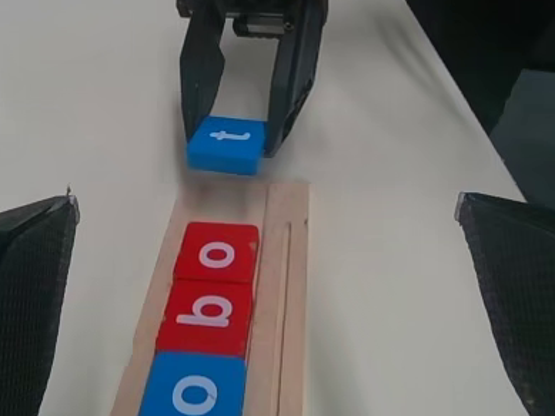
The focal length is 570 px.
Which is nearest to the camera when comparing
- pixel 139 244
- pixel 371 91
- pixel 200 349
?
pixel 200 349

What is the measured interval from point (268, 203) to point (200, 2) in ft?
0.346

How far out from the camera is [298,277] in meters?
0.216

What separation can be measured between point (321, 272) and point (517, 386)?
148mm

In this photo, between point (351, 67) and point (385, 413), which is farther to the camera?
point (351, 67)

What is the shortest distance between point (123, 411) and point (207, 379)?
27 millimetres

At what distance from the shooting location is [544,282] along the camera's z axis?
8.3cm

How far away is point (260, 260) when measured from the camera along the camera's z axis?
22.0cm

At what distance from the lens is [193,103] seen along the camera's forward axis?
0.843 feet

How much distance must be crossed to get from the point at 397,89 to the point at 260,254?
0.168m

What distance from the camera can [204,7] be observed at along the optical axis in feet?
0.864

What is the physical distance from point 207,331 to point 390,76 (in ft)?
0.737

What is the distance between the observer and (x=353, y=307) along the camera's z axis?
0.734ft

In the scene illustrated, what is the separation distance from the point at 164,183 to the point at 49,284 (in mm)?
192

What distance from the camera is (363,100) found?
33.2 cm

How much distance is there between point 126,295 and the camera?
22.9 centimetres

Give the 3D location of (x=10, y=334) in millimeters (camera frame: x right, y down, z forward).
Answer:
(-35, 16, 71)

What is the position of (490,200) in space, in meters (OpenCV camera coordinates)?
(0.037, -0.002, 0.101)

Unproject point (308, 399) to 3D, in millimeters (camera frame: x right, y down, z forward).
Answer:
(10, 65, 197)

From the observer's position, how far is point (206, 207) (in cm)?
25.3

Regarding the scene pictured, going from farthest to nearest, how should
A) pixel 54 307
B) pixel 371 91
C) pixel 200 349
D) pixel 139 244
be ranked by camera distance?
pixel 371 91 > pixel 139 244 > pixel 200 349 > pixel 54 307

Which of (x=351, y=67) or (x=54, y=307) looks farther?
(x=351, y=67)
